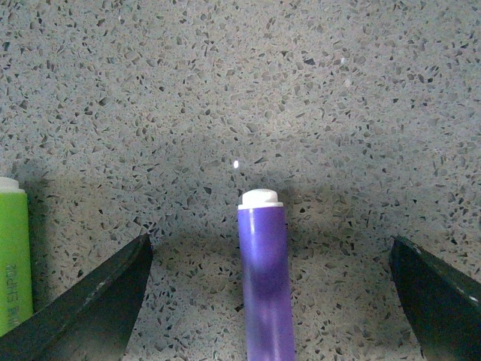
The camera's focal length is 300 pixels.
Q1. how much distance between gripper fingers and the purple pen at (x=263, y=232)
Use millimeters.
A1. approximately 11 mm

